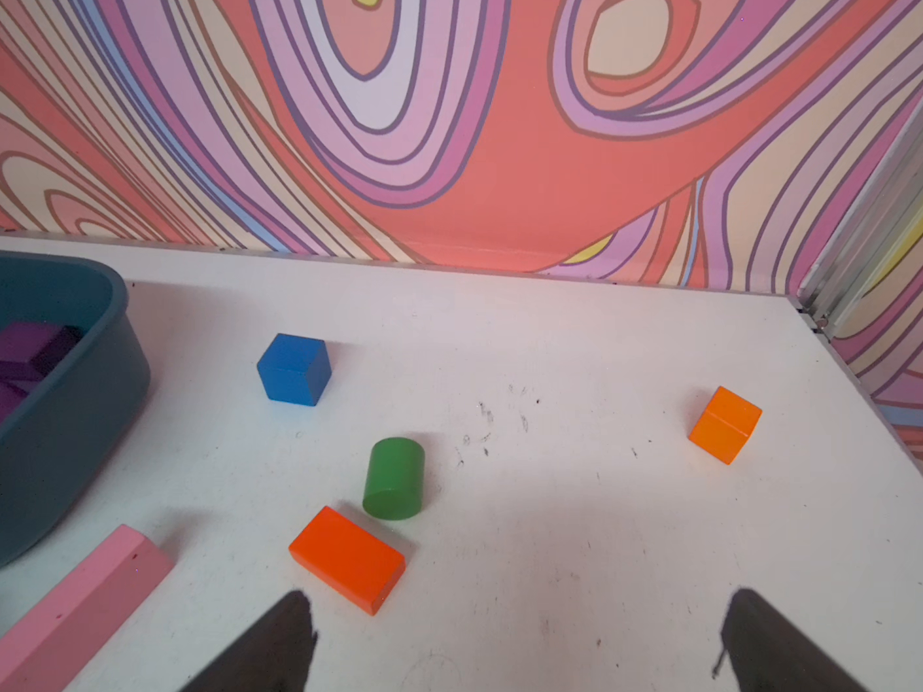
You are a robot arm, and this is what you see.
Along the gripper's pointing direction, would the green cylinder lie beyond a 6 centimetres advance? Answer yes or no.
yes
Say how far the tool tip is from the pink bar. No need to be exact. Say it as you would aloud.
twenty centimetres
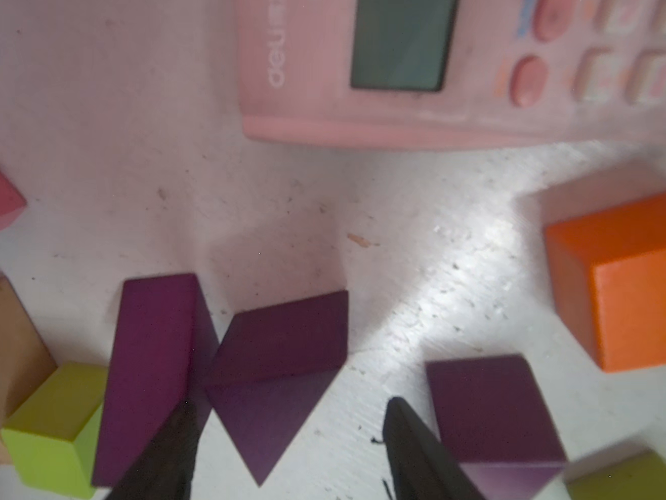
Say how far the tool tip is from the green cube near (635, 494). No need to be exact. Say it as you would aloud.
eleven centimetres
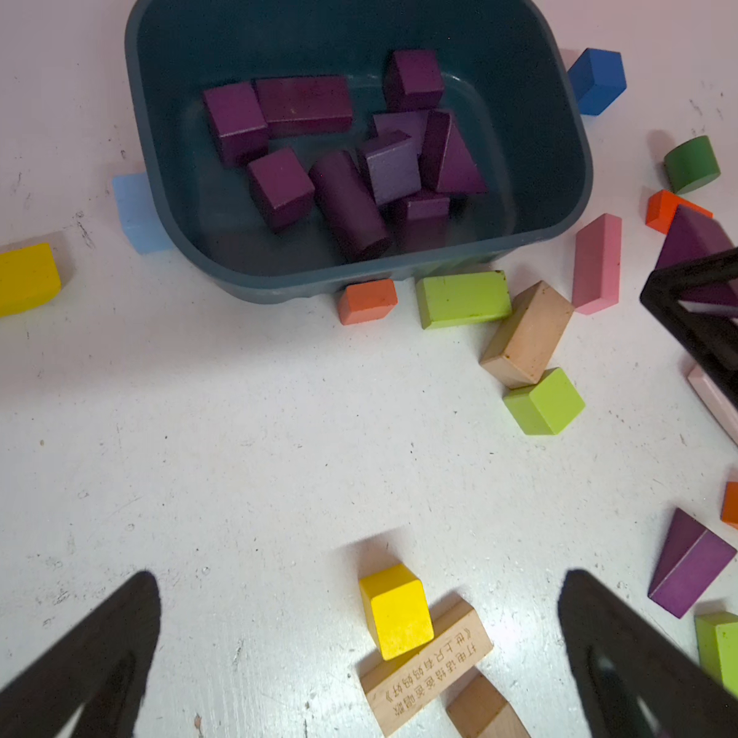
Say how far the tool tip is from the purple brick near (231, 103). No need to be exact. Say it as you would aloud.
twenty-five centimetres
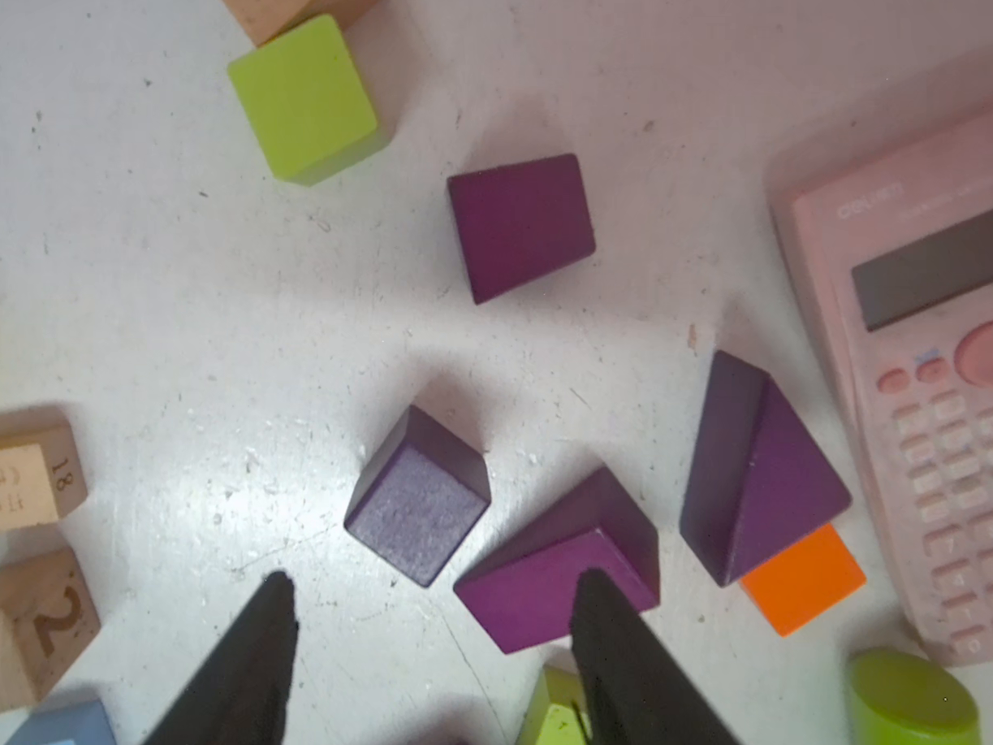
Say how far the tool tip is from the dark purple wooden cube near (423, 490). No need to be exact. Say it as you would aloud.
five centimetres
